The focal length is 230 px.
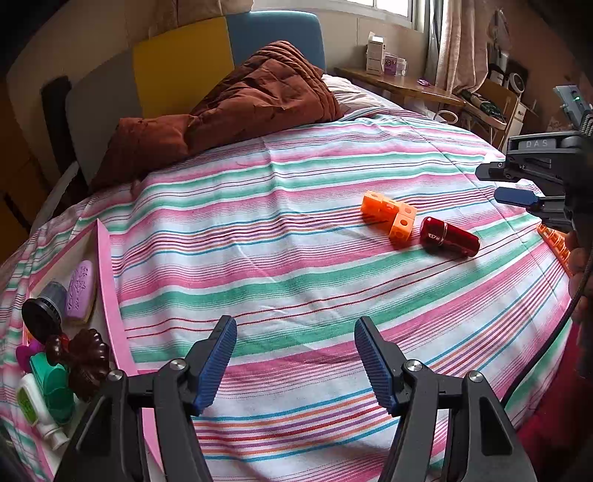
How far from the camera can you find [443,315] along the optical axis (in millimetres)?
162

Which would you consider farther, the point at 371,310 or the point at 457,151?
the point at 457,151

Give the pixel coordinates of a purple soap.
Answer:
[80,289]

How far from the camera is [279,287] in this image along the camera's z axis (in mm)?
186

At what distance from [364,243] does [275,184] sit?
12.8 cm

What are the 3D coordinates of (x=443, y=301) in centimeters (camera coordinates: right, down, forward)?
(13.4, 3.9, 17.1)

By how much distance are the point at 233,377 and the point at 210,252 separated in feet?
0.39

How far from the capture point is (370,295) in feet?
0.59

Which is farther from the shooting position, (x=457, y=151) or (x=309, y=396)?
(x=457, y=151)

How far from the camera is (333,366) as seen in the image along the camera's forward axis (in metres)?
0.15

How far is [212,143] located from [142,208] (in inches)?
6.15

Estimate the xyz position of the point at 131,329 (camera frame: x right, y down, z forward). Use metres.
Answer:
(-0.146, 0.063, 0.159)

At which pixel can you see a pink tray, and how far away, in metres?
(108, 266), 0.185 metres

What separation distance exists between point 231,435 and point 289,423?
1.55 inches

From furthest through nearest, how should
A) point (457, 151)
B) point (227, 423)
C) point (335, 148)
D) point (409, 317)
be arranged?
point (457, 151) → point (335, 148) → point (409, 317) → point (227, 423)

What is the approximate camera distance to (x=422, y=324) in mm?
160

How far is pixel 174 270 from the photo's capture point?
18.7 cm

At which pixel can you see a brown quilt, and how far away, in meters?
(237, 111), 0.307 meters

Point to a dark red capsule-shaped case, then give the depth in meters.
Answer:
(449,237), 0.192 meters

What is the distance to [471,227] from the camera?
225 mm

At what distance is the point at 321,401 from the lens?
0.424 ft
